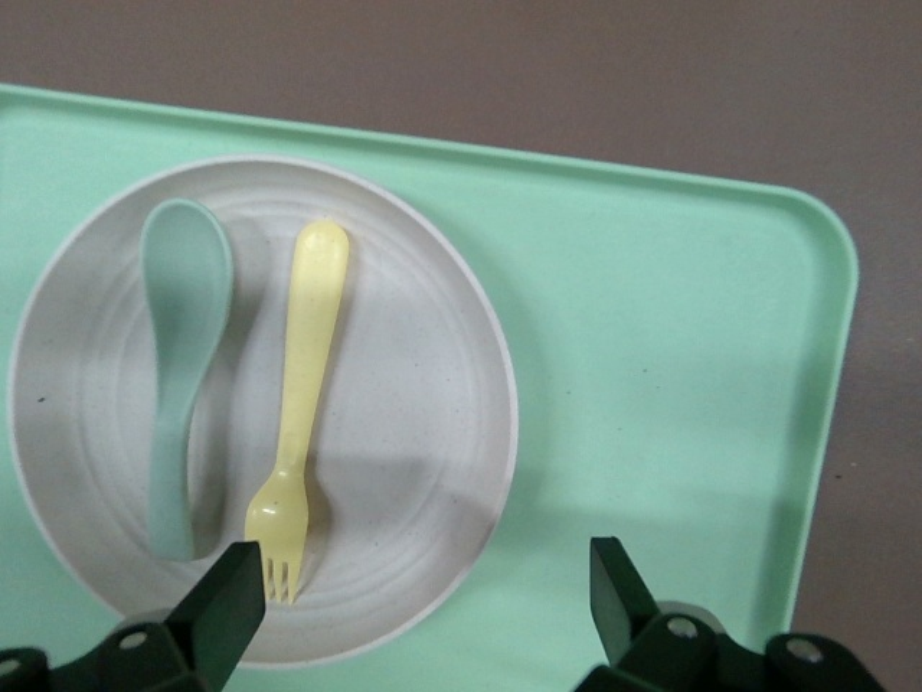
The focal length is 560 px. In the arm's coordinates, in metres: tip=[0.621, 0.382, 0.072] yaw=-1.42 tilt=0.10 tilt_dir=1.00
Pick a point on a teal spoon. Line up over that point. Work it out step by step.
Teal spoon: at (188, 265)
Spot straight below the gripper: (449, 484)
Gap right in the image: about -0.098 m
Gap up in the image: about 0.090 m
Image right, in the arm's axes = (cos(yaw), sin(yaw)) = (cos(-1.42), sin(-1.42)) = (0.150, -0.989)
Image up, in the arm's axes = (-sin(yaw), cos(yaw)) = (0.989, 0.150)
Move = gap right * image right + gap up * image up = -0.098 * (0.150, -0.989) + 0.090 * (0.989, 0.150) = (0.074, 0.110) m
New position = tip + move = (0.621, 0.382) + (0.074, 0.110) = (0.695, 0.492) m
Distance to move = sqrt(0.074^2 + 0.110^2) = 0.133 m
Lined up already (within 0.02 m)? 0.133 >= 0.02, so no
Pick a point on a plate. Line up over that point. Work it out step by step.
Plate: at (411, 460)
Spot straight below the gripper: (449, 484)
Gap right in the image: about -0.017 m
Gap up in the image: about 0.010 m
Image right, in the arm's axes = (cos(yaw), sin(yaw)) = (cos(-1.42), sin(-1.42)) = (0.150, -0.989)
Image up, in the arm's axes = (-sin(yaw), cos(yaw)) = (0.989, 0.150)
Move = gap right * image right + gap up * image up = -0.017 * (0.150, -0.989) + 0.010 * (0.989, 0.150) = (0.007, 0.018) m
New position = tip + move = (0.621, 0.382) + (0.007, 0.018) = (0.628, 0.400) m
Distance to move = sqrt(0.007^2 + 0.018^2) = 0.019 m
Lined up already (within 0.02 m)? 0.019 < 0.02, so yes
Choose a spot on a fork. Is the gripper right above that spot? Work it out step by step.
Fork: at (277, 515)
Spot straight below the gripper: (449, 484)
Gap right in the image: about -0.069 m
Gap up in the image: about -0.010 m
Image right, in the arm's axes = (cos(yaw), sin(yaw)) = (cos(-1.42), sin(-1.42)) = (0.150, -0.989)
Image up, in the arm's axes = (-sin(yaw), cos(yaw)) = (0.989, 0.150)
Move = gap right * image right + gap up * image up = -0.069 * (0.150, -0.989) + (-0.010) * (0.989, 0.150) = (-0.020, 0.067) m
New position = tip + move = (0.621, 0.382) + (-0.020, 0.067) = (0.601, 0.449) m
Distance to move = sqrt((-0.020)^2 + 0.067^2) = 0.070 m
Lined up (within 0.02 m)? 0.070 >= 0.02, so no
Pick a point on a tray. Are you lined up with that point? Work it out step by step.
Tray: at (673, 309)
Spot straight below the gripper: (449, 484)
Gap right in the image: about 0.091 m
Gap up in the image: about 0.071 m
Image right, in the arm's axes = (cos(yaw), sin(yaw)) = (cos(-1.42), sin(-1.42)) = (0.150, -0.989)
Image up, in the arm's axes = (-sin(yaw), cos(yaw)) = (0.989, 0.150)
Move = gap right * image right + gap up * image up = 0.091 * (0.150, -0.989) + 0.071 * (0.989, 0.150) = (0.084, -0.079) m
New position = tip + move = (0.621, 0.382) + (0.084, -0.079) = (0.705, 0.303) m
Distance to move = sqrt(0.084^2 + (-0.079)^2) = 0.115 m
Lined up (within 0.02 m)? 0.115 >= 0.02, so no
